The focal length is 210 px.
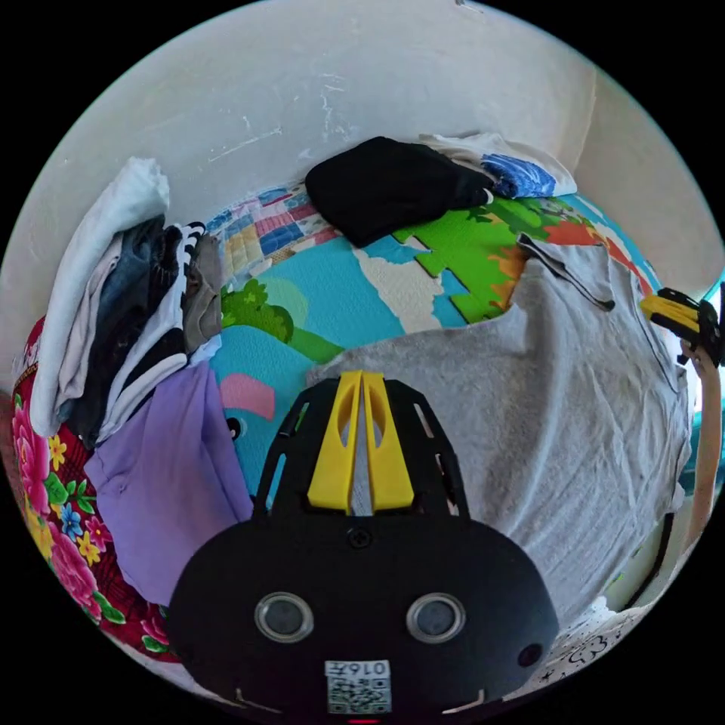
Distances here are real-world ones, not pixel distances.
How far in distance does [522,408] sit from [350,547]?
207 mm

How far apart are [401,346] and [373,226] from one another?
0.199m

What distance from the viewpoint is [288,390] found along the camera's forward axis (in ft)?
0.732

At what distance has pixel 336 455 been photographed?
0.074m

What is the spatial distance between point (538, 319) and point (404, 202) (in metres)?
0.251

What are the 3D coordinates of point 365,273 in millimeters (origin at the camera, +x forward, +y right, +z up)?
(267, -3, 128)

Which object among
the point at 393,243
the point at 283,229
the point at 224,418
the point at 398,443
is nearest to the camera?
the point at 398,443

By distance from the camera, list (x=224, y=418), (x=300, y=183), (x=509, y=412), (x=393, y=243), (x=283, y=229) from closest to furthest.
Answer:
1. (x=509, y=412)
2. (x=224, y=418)
3. (x=393, y=243)
4. (x=283, y=229)
5. (x=300, y=183)

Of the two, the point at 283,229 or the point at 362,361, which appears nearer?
the point at 362,361

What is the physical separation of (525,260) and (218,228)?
632 millimetres

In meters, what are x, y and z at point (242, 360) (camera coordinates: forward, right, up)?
(0.243, -0.160, 0.011)

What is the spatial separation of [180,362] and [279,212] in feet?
1.253

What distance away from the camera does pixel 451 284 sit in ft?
0.803

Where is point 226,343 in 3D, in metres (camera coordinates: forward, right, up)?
(0.255, -0.194, 0.036)

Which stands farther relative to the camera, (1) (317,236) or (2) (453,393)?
(1) (317,236)

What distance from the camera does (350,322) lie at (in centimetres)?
24.3

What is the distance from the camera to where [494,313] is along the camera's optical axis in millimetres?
223

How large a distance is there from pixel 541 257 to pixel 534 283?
6.4 cm

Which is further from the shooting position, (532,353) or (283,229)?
(283,229)

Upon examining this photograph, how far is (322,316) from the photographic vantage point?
9.85 inches

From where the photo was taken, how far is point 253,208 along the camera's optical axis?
38.5 centimetres

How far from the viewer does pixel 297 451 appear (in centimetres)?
7.4

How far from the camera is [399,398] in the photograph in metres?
0.100
